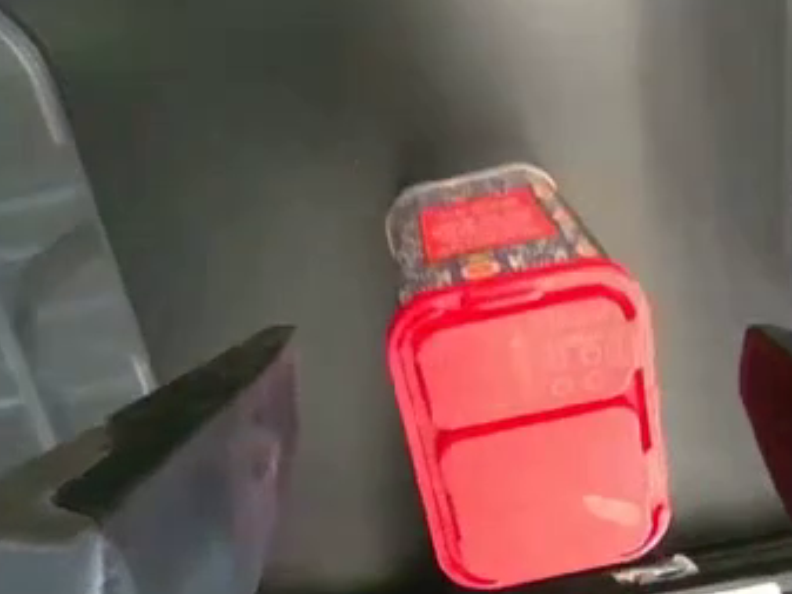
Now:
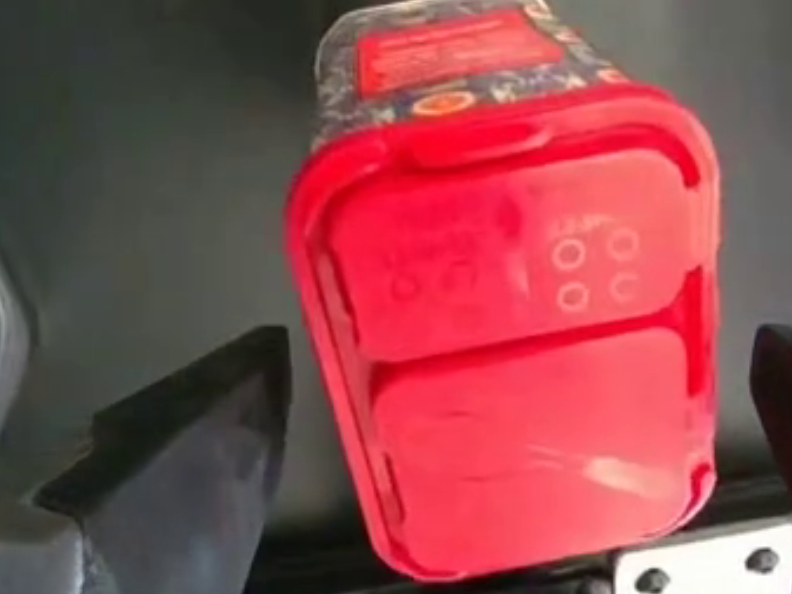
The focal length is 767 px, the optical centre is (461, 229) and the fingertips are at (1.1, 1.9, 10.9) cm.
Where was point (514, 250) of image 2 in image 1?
[524, 359]
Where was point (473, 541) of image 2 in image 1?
[507, 555]
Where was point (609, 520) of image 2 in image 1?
[599, 540]
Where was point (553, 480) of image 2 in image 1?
[558, 510]
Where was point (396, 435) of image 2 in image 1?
[453, 479]
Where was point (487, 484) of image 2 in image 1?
[515, 513]
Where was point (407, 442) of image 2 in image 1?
[461, 484]
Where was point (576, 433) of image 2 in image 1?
[572, 477]
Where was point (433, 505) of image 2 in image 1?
[480, 528]
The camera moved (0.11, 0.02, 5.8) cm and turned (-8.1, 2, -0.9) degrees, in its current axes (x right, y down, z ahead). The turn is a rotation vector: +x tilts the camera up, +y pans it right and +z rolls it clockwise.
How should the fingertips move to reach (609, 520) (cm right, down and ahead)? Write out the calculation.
In image 1: (599, 540)
Lens distortion: small
Without the rotation = (599, 540) rotated by (8.1, -2, 0.9) degrees = (562, 420)
Disparity in y = 420 - 520 = -100 px
Pixels from centre = 420 - 229 = 191 px
Depth = (focal length * move down - pixels from centre * move ahead) / disparity = (767 * 0.02 - 191 * 5.8) / (-100) = (15.34 - 1107.8) / (-100) = -1092.46 / (-100) = 10.9 cm
Right of the camera = (x - centre x) * depth / focal length = (609 - 461) * 10.9 / 767 = 2.1 cm
Down from the camera = (y - centre y) * depth / focal length = (520 - 229) * 10.9 / 767 = 4.1 cm
From the fingertips = (right, down, depth) - fingertips = (2.1, 4.1, 10.9) - (1.1, 1.9, 10.9) = (1.0, 2.2, 0.0) cm
Would the fingertips close on that exact spot? no
